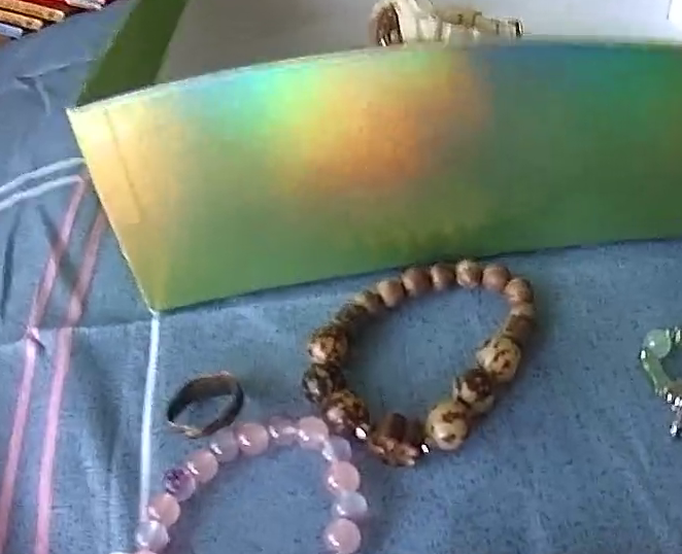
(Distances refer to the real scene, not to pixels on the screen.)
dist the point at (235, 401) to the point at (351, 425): 3.3 centimetres.
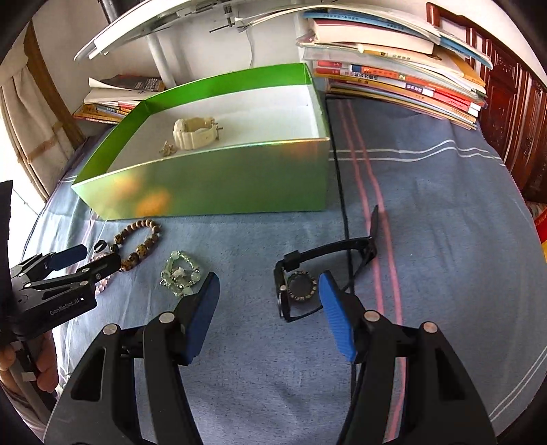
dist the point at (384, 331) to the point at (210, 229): 15.9 centimetres.
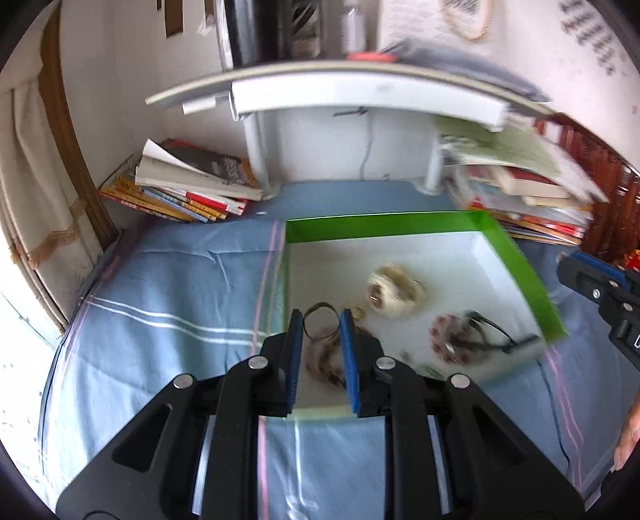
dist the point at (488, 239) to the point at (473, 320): 12.1 centimetres.
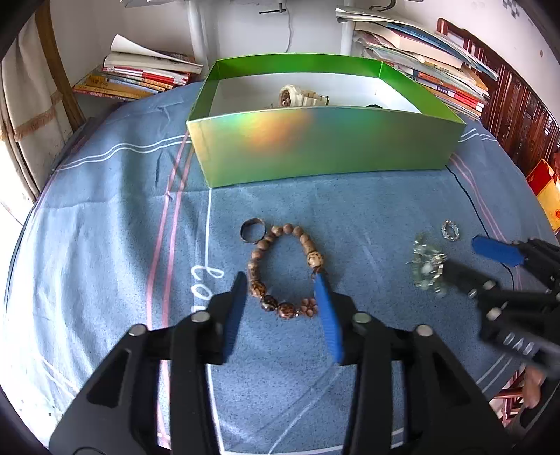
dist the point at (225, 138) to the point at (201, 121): 2.3 centimetres.
